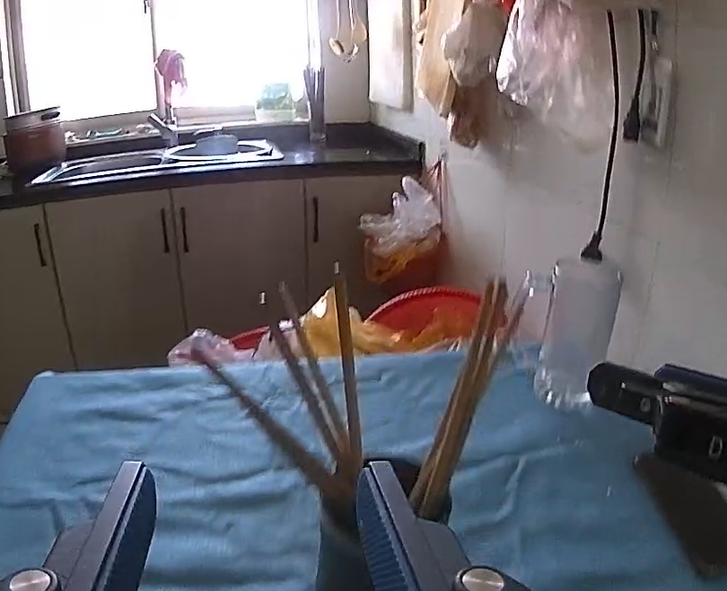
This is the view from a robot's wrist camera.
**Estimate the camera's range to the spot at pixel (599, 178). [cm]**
80.1 centimeters

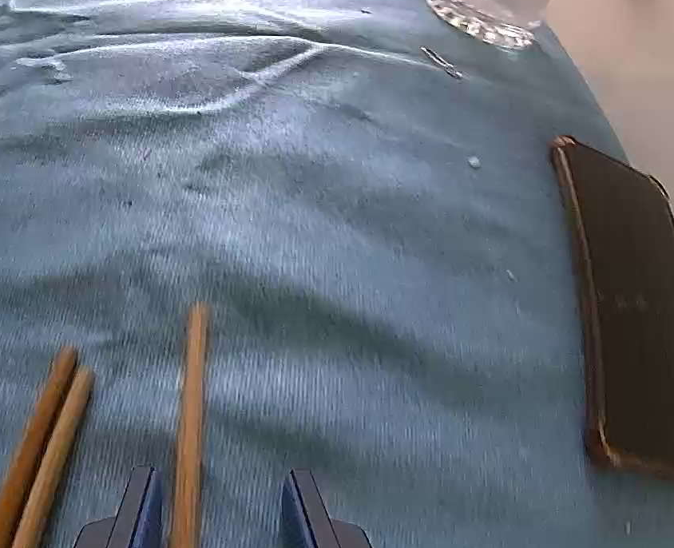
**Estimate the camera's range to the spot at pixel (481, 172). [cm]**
20.8 centimeters

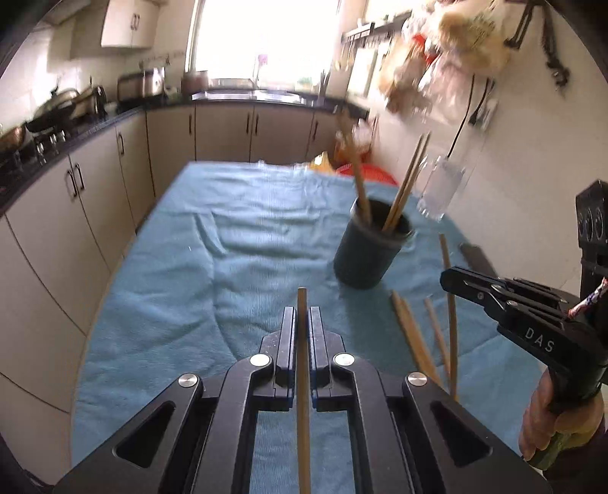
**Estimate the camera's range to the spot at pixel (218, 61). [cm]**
135.5 centimeters

